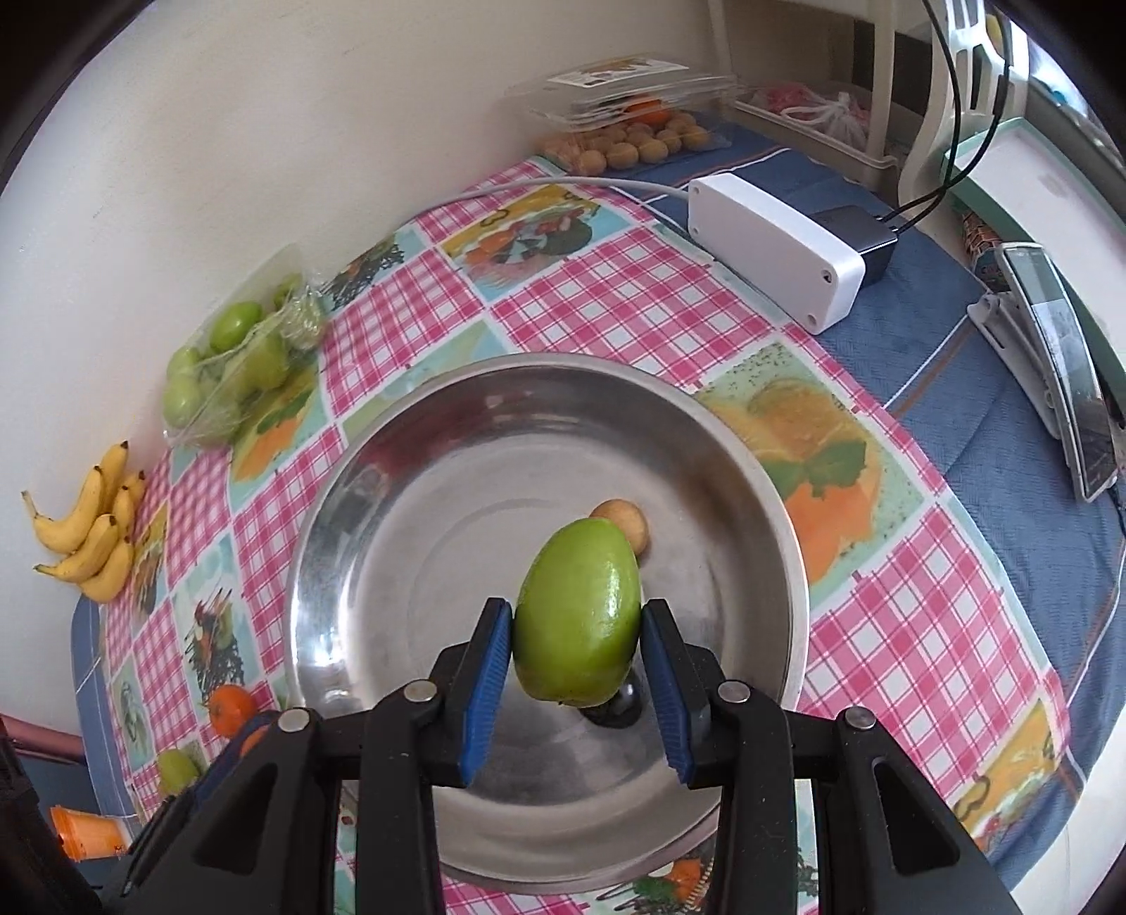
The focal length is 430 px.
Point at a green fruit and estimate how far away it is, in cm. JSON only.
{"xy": [576, 623], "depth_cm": 10.9}
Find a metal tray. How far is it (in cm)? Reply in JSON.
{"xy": [431, 519], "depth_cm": 21.4}
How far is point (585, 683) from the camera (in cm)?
10.9
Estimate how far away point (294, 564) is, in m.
0.188
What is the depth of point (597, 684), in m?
0.110
